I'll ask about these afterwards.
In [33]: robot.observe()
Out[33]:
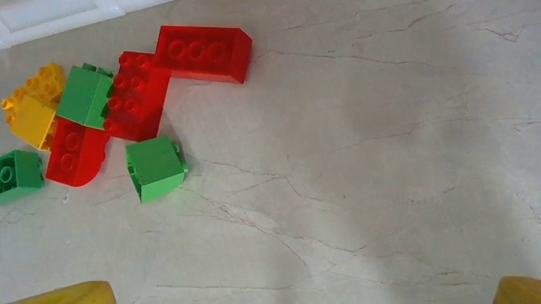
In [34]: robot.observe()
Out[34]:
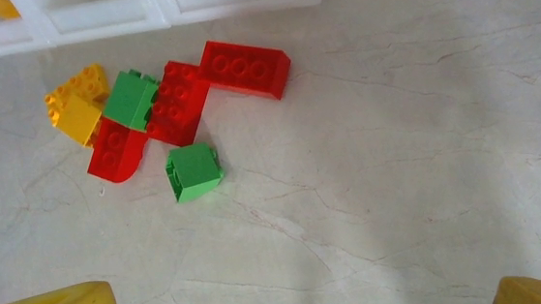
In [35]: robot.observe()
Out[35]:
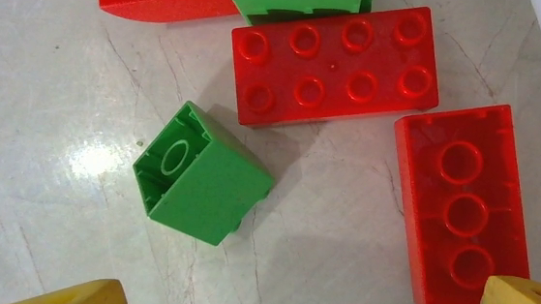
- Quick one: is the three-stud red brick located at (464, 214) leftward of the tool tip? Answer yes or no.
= No.
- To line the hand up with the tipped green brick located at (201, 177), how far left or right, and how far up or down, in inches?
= left: 1.2, up: 0.7
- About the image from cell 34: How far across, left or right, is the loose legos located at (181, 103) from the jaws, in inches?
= left: 3.6
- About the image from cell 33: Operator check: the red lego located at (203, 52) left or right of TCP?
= left
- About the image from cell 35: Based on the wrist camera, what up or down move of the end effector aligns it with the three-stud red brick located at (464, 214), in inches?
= up: 0.2
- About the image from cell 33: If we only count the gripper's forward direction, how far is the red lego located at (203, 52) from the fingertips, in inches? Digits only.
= 7.4
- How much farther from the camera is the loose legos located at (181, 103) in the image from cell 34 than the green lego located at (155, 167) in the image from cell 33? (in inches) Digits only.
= 1.5
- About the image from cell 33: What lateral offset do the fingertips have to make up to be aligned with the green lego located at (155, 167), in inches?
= left: 3.8
